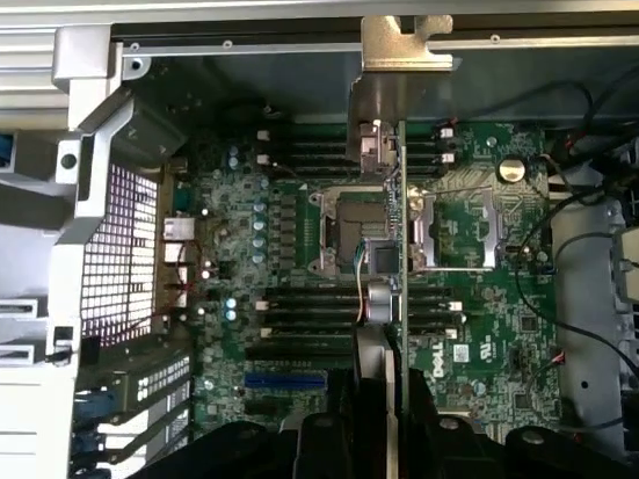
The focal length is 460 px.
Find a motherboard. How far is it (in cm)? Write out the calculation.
Pixel: (295, 252)
Edge pixels: (185, 285), (552, 280)
Apparent size = √((552 - 185)² + (285 - 280)²) = 367 px
True size ≈ 29.2 cm
Depth = focal length × true size / apparent size = 460 × 29.2 / 367 = 36.6 cm
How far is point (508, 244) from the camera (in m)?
0.363
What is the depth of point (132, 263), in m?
0.307
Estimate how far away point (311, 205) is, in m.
0.376
